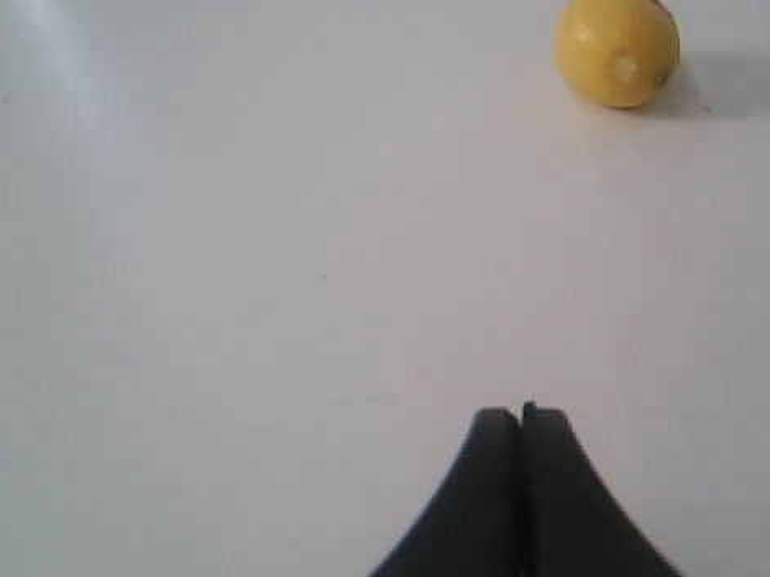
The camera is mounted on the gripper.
how much further forward from the jaw tips to the lemon
=> 0.271 m
distance left right from fingers to the lemon?
=> 0.048 m right
Would you say the end effector should go up or down, in its camera view, to point directly at the lemon?
=> up
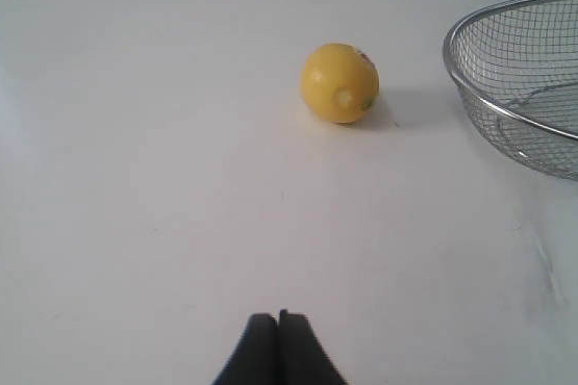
how much further forward from the jaw tips to the lemon
=> 0.271 m
distance left right from fingers to the lemon?
=> 0.047 m right
Would you say the end effector should go up or down, in its camera view, to point directly at the lemon?
=> up
